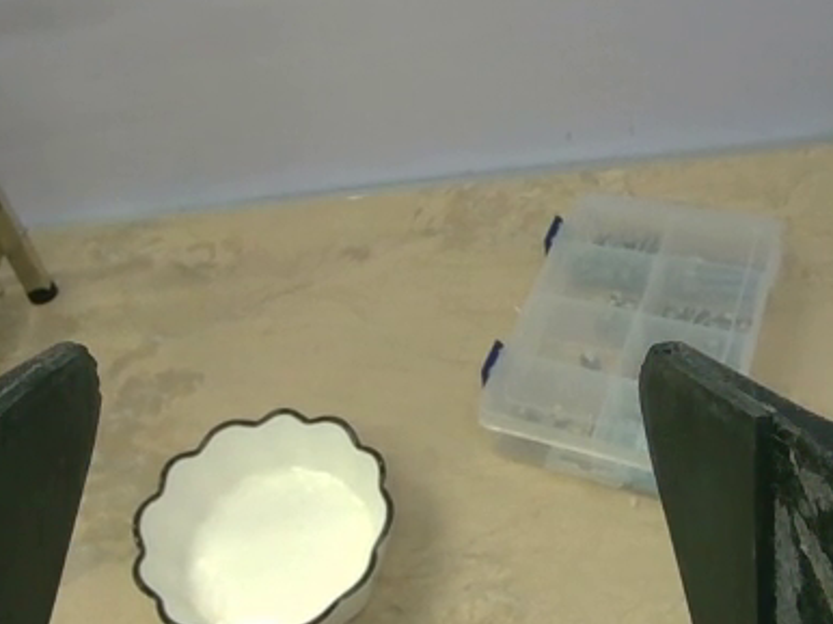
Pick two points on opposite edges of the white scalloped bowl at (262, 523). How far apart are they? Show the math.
Physical span ≈ 12.9 cm
Edge pixels: (155, 496), (378, 563)
Apparent span = √((378 − 155)² + (563 − 496)²) = 233 px
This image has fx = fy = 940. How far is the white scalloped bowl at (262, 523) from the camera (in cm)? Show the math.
Distance = focal length × physical span ÷ apparent span = 940 × 12.9 ÷ 233 = 52.0 cm
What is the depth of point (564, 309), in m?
0.574
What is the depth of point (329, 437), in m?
0.534
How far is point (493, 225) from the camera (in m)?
0.702
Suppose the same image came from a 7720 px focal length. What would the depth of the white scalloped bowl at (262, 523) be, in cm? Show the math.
Distance = focal length × physical span ÷ apparent span = 7720 × 12.9 ÷ 233 = 427.4 cm
